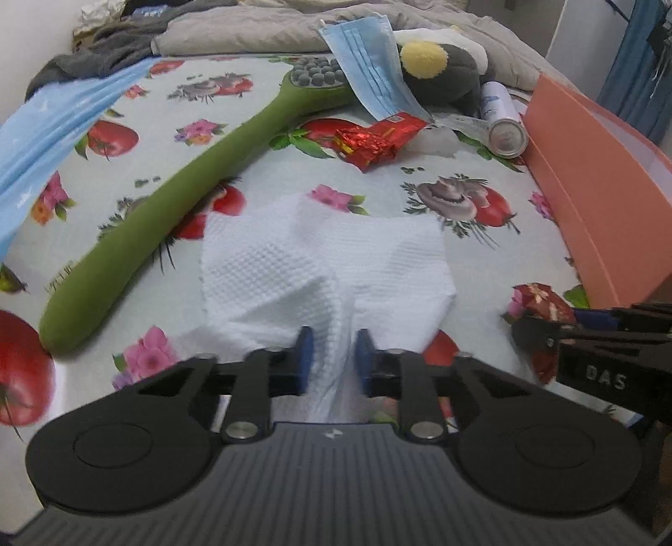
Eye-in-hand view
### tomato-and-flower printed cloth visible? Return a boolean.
True

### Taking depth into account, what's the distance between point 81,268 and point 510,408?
217 mm.

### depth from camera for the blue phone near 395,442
No blue phone in view.

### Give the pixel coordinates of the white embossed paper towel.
318,261

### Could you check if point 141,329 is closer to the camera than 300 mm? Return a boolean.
True

